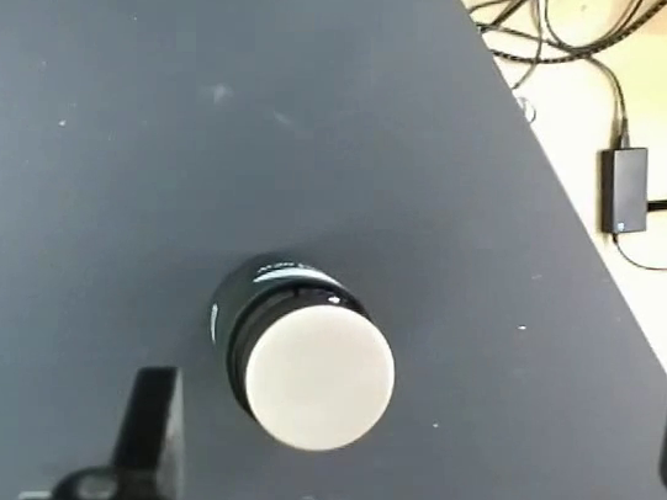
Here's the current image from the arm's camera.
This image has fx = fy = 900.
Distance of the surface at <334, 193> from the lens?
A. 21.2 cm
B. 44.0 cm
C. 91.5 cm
B.
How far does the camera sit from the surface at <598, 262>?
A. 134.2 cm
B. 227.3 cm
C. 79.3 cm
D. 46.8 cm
D.
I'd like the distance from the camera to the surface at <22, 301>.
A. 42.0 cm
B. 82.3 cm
A.
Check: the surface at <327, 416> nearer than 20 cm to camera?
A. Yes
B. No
B.
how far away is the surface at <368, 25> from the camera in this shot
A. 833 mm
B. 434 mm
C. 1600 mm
B.
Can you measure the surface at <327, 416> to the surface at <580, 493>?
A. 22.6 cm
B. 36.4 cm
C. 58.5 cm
A.
